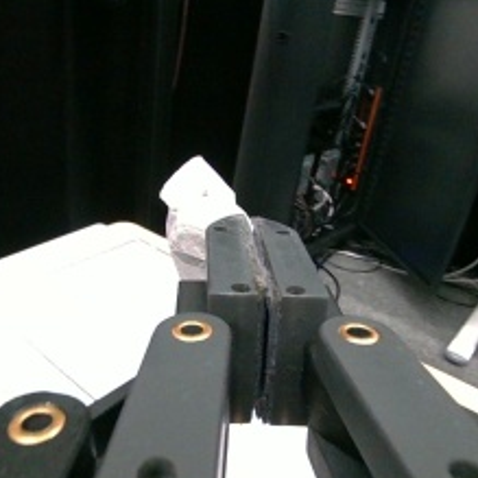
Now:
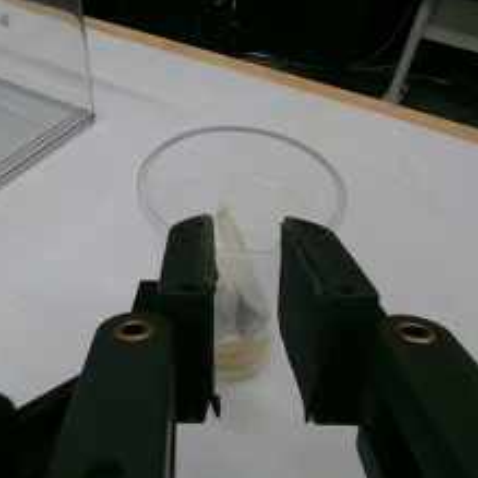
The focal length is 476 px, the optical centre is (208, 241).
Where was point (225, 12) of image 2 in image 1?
[322, 216]
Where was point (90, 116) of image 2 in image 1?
hidden
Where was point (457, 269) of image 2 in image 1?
out of view
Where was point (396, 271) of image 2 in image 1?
out of view
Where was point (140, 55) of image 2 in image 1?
hidden
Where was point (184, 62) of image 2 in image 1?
hidden
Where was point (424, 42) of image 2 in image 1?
out of view
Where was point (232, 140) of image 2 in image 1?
out of view
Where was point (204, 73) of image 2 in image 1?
hidden
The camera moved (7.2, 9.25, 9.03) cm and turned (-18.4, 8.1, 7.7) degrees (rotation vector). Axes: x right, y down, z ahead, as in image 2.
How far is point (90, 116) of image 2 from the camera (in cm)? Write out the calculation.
Same point in image 1: hidden, so can't triangulate
Depth by eye ~ 34.7 cm
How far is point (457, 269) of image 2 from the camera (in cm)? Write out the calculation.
Same point in image 1: out of view, so can't triangulate
Depth by eye ~ 26.8 cm
